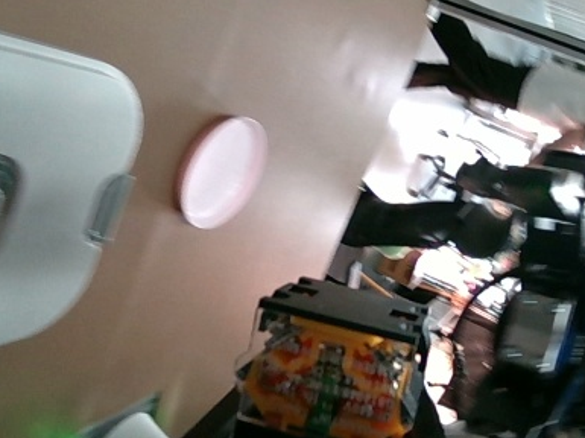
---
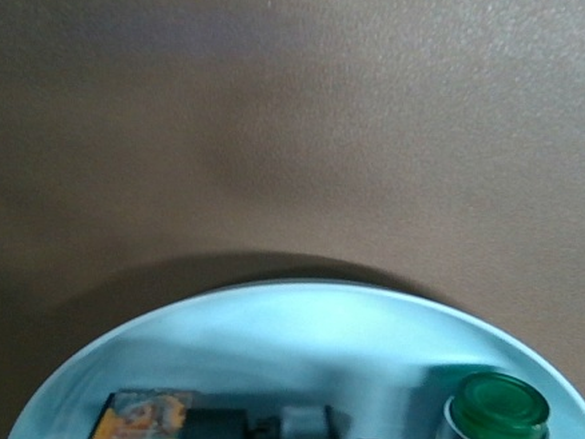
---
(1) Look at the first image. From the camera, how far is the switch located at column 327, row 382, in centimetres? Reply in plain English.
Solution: The distance from the camera to the switch located at column 327, row 382 is 11.3 centimetres.
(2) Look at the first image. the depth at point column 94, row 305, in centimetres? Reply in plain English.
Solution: The distance from the camera to point column 94, row 305 is 84.1 centimetres.
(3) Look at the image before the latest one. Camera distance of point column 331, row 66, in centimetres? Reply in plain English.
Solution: From the lens, point column 331, row 66 is about 111.3 centimetres away.
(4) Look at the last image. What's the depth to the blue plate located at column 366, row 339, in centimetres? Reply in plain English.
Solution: Along the camera's viewing axis, the blue plate located at column 366, row 339 is 14.5 centimetres out.
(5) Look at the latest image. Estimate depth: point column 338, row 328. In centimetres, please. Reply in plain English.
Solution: Relative to the camera, point column 338, row 328 sits at a depth of 14.4 centimetres.
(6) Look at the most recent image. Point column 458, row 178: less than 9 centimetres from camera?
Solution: No.
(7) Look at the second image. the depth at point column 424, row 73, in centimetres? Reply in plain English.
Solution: The distance between the camera and point column 424, row 73 comes out to 12.5 centimetres.
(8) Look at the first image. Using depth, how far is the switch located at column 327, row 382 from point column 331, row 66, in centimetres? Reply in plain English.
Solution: The distance separating the switch located at column 327, row 382 and point column 331, row 66 is roughly 105.4 centimetres.
